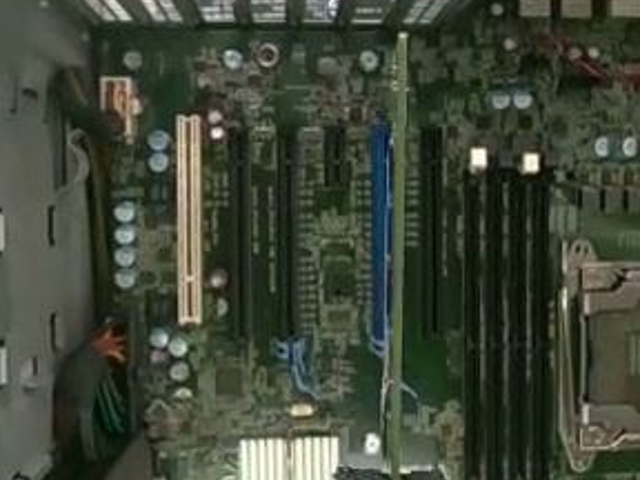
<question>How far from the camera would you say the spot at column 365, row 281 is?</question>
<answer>37.8 cm</answer>
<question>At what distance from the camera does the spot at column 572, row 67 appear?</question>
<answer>37.7 cm</answer>
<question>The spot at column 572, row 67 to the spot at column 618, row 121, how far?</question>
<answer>3.2 cm</answer>
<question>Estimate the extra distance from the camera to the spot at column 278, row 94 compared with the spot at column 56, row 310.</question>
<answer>5.6 cm</answer>
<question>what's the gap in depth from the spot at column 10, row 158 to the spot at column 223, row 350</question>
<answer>10.9 cm</answer>
